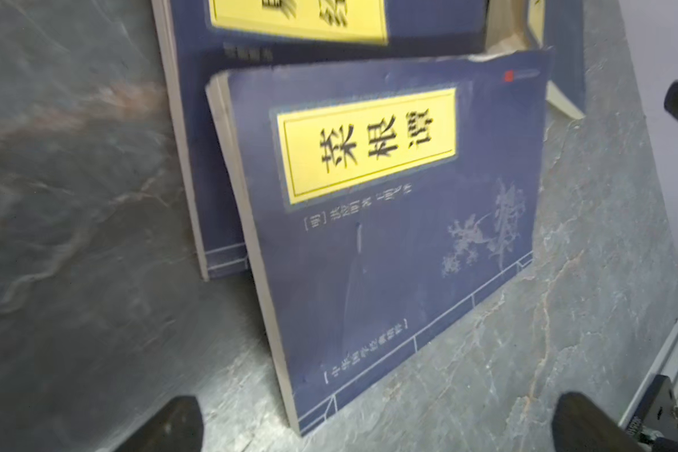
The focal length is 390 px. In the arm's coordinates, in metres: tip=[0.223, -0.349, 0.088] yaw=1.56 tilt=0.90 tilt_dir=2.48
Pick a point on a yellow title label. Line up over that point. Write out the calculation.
Yellow title label: pixel (349, 144)
Going straight down, the gripper lands at: (251, 371)
Gap right in the image ≈ 0.022 m
Gap up in the image ≈ 0.082 m
Image right, in the arm's axes = (cos(yaw), sin(yaw)) = (cos(1.56), sin(1.56)) = (0.011, 1.000)
Image up, in the arm's axes = (-sin(yaw), cos(yaw)) = (-1.000, 0.011)
Move = gap right × image right + gap up × image up = 0.022 × (0.011, 1.000) + 0.082 × (-1.000, 0.011) = (-0.082, 0.023) m
Goal = tip + move = (0.223, -0.349) + (-0.082, 0.023) = (0.141, -0.326) m
Distance to move = √((-0.082)² + 0.023²) = 0.085 m
Lined up to begin with (within 0.02 m)? 0.085 ≥ 0.02, so no
